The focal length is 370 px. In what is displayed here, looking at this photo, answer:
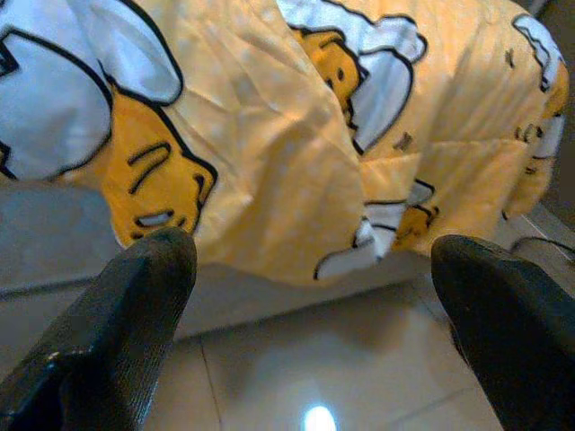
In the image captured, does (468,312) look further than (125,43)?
No

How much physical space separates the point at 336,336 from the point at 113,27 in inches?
28.84

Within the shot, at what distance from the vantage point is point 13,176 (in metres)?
0.30

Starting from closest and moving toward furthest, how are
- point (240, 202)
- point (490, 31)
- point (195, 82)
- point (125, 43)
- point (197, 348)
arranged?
point (125, 43), point (195, 82), point (240, 202), point (490, 31), point (197, 348)

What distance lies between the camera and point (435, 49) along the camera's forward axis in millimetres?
417

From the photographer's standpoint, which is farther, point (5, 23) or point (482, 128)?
point (482, 128)

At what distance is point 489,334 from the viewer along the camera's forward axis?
7.8cm

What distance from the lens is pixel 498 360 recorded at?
0.07 metres

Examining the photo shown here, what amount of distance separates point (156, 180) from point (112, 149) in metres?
0.04

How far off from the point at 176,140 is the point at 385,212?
281 mm

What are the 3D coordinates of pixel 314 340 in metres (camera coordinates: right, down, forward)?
(0.058, 0.287, 0.797)

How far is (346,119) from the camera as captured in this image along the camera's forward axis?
408 mm

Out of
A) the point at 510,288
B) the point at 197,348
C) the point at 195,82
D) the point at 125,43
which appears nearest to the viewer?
the point at 510,288

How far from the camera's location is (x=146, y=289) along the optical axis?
0.07 metres

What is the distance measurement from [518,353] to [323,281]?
1.433 feet

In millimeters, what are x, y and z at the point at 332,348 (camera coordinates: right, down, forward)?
(98, 303, 794)

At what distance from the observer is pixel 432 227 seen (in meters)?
0.64

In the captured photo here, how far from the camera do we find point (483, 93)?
0.48 m

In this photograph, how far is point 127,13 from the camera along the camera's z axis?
0.822 ft

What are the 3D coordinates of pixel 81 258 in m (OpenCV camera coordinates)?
(-0.237, 0.055, 0.414)

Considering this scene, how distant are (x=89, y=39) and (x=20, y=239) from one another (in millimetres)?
221

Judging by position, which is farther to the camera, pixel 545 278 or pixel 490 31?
pixel 490 31

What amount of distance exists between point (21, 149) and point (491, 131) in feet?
1.88
